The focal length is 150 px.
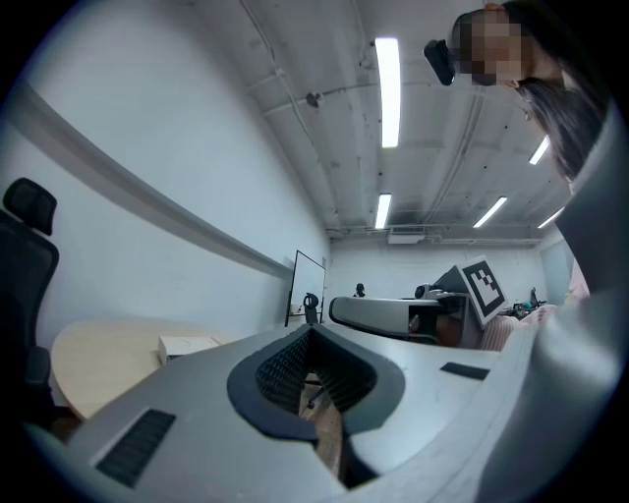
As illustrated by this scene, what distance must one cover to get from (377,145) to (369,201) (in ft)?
4.26

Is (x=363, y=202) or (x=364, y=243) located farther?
(x=364, y=243)

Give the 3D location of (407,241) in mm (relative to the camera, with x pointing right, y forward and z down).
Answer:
(2703, 3876, -263)

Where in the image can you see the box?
(187, 345)

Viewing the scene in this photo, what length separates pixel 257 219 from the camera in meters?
1.46

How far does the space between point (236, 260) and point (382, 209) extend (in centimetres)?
262.2

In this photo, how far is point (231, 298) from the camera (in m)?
1.27

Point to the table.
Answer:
[98,369]

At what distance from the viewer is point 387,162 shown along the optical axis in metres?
2.32

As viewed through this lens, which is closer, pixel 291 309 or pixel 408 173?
pixel 291 309

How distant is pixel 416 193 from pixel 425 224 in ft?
3.29

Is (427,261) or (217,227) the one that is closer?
(217,227)

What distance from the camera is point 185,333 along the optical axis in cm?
65.5

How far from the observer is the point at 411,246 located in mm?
4046

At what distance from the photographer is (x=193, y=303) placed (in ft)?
2.97

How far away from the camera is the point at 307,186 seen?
2723mm

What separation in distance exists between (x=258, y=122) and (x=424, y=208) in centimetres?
400.7

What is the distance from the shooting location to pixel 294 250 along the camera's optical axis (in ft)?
7.35

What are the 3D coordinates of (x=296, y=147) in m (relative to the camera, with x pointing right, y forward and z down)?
(-0.271, 1.997, -1.572)
